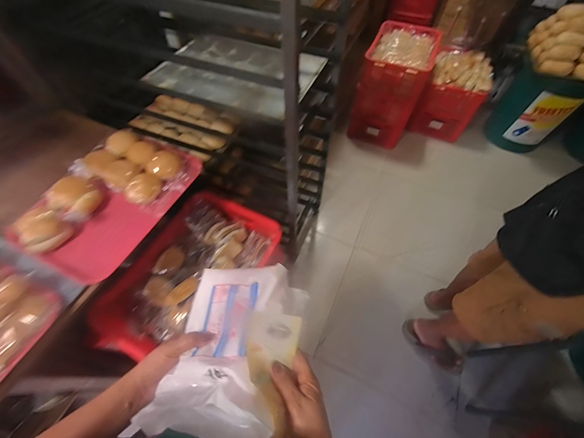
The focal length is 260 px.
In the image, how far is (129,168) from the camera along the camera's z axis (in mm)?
702

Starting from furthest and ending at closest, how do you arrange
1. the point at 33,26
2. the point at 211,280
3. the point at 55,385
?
the point at 33,26
the point at 55,385
the point at 211,280

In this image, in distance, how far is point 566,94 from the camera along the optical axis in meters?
1.332

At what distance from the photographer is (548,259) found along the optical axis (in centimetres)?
52.5

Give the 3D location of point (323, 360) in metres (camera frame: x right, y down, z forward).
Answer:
(0.140, 0.621, 1.133)

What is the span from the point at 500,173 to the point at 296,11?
64.87 inches

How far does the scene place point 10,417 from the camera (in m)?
0.669

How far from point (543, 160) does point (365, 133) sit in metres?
1.049

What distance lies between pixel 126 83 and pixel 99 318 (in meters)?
0.985

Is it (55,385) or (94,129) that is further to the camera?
(94,129)

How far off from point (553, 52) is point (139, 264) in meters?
2.000

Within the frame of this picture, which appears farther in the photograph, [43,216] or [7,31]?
[7,31]

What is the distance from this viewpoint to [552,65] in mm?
1256

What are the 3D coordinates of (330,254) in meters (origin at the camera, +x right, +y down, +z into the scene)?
(0.208, 0.191, 1.401)

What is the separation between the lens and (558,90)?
133.8 cm

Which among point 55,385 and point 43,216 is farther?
point 55,385

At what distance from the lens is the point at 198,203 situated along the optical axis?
3.009ft

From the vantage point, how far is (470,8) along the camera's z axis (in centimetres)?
168.1

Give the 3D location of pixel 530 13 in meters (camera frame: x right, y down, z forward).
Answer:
(1.372, -1.182, 1.484)

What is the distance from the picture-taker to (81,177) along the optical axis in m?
0.643

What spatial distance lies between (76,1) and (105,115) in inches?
15.02

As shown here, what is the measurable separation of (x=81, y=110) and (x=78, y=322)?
81.3 cm

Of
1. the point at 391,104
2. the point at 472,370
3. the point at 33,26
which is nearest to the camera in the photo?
the point at 33,26
